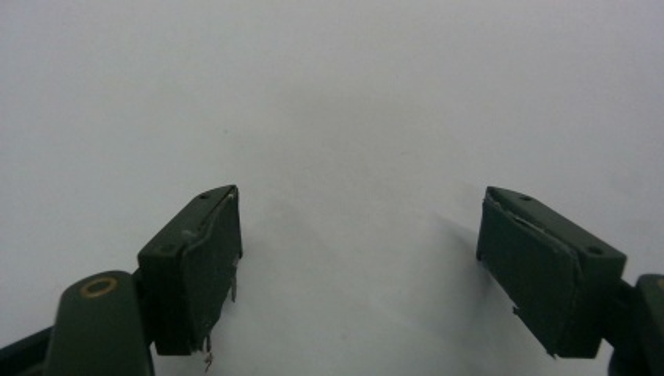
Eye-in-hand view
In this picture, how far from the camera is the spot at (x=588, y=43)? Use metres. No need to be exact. About 0.18 metres from the camera.
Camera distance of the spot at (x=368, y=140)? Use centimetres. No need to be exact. It's roughly 14 centimetres from the lens.
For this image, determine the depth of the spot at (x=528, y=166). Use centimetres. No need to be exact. The depth is 14 centimetres.
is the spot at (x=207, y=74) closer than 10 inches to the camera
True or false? true
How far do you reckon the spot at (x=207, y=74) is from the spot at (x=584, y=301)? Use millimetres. Close to 156 millimetres.
